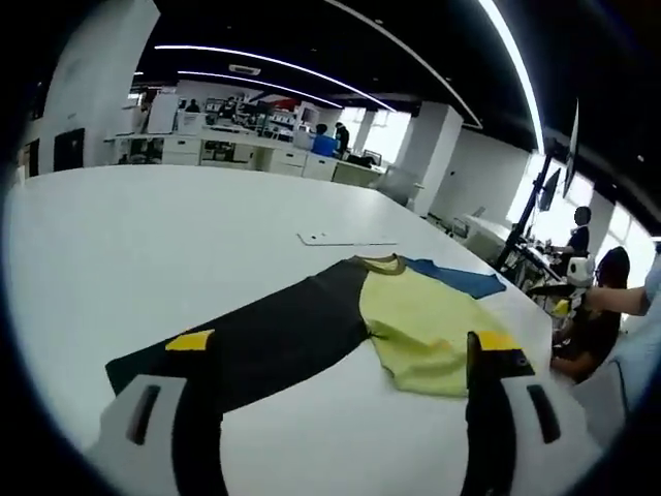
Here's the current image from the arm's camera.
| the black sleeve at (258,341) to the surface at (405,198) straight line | 286 cm |
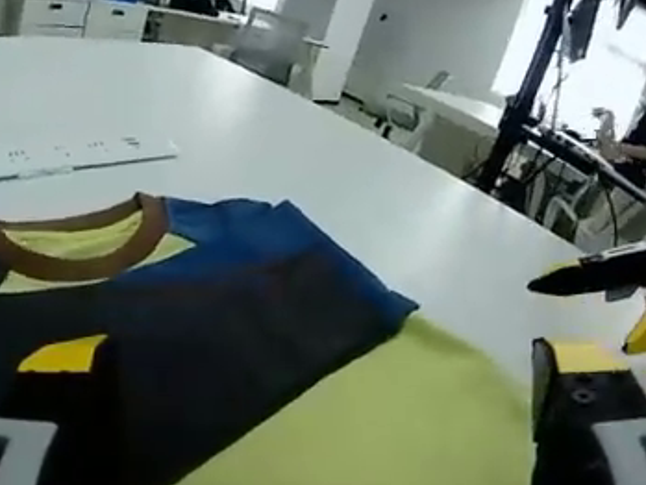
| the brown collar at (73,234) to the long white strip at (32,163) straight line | 11 cm |
